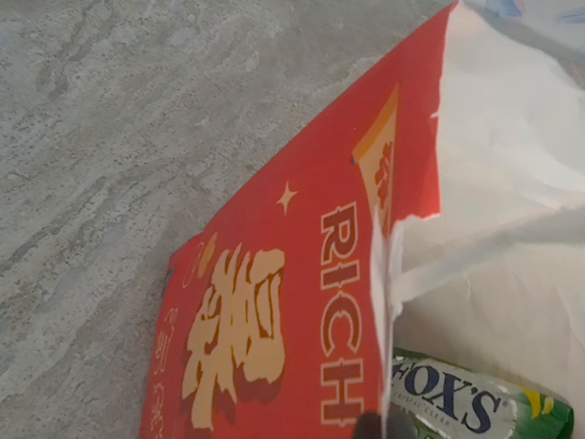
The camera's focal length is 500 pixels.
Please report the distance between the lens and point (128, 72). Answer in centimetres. Approximately 37.5 cm
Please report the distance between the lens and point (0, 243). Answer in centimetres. Approximately 32.2 cm
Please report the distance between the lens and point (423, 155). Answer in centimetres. Approximately 9.4 cm
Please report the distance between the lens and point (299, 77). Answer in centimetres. Approximately 42.6 cm
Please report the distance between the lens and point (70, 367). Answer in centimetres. Approximately 31.6 cm
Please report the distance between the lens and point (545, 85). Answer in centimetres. Approximately 14.7 cm
